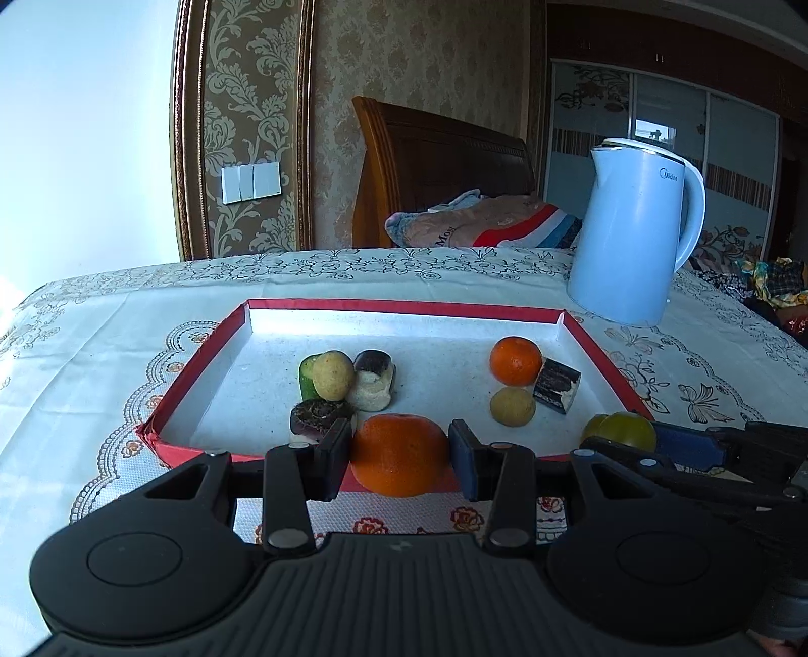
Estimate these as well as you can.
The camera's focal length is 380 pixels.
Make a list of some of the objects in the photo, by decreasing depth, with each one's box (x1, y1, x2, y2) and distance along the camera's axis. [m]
- wooden bed headboard: [352, 96, 535, 248]; 1.273 m
- white wall switch: [253, 162, 281, 198]; 0.875 m
- white wall switch: [238, 165, 254, 201]; 0.815 m
- white wall switch: [221, 166, 241, 204]; 0.781 m
- light blue electric kettle: [568, 138, 705, 327]; 0.375 m
- white tray with red rim: [138, 299, 653, 467]; 0.271 m

